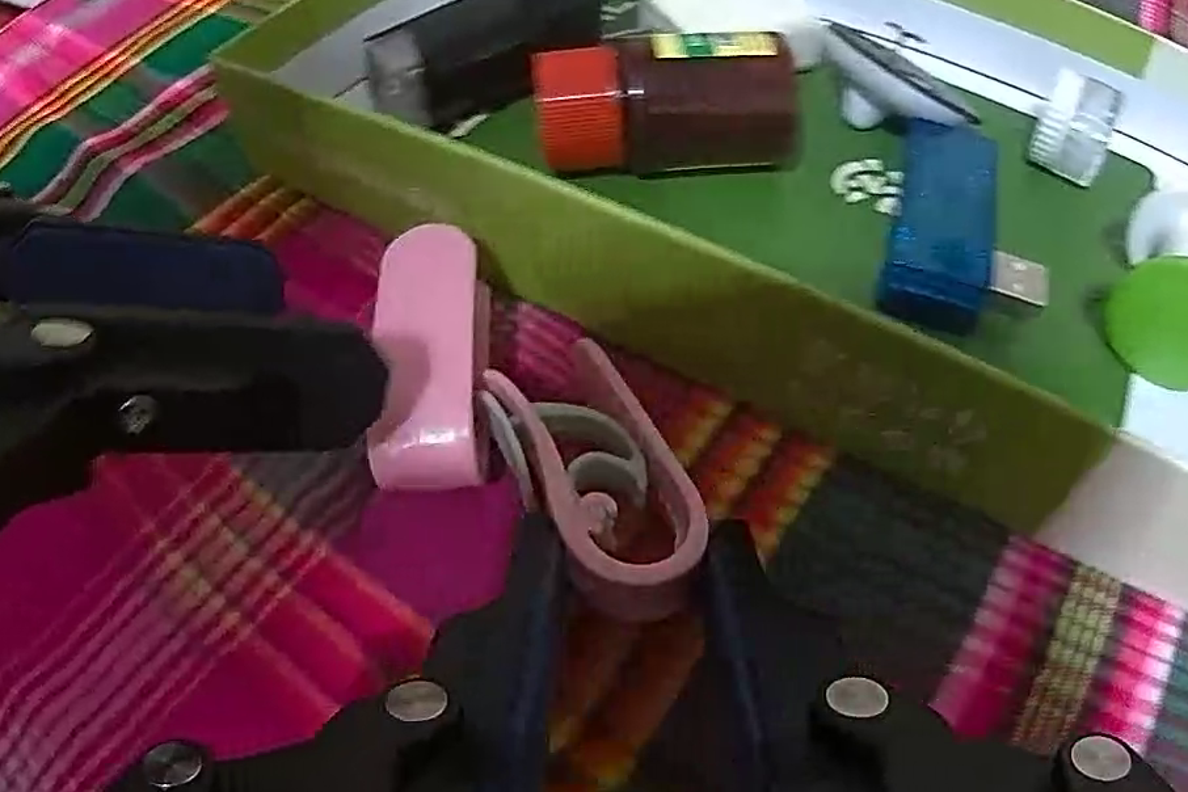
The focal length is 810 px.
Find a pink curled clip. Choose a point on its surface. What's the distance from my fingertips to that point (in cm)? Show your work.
Where the fingertips would meet: at (630, 564), depth ≈ 12.9 cm
Pink curled clip: at (589, 518), depth ≈ 11.7 cm
Ahead = object depth - fingertip depth = 11.7 - 12.9 = -1.2 cm
Right of the fingertips ≈ -0.6 cm
Down from the fingertips ≈ -1.0 cm
Total distance = sqrt(ahead^2 + right^2 + down^2) = sqrt((-1.2)^2 + (-0.6)^2 + (-1.0)^2) = 1.7 cm
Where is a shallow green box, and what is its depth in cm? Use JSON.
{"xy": [1179, 495], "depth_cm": 9.7}
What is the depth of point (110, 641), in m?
0.12
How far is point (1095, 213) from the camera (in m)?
0.18
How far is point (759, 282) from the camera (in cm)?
11.8
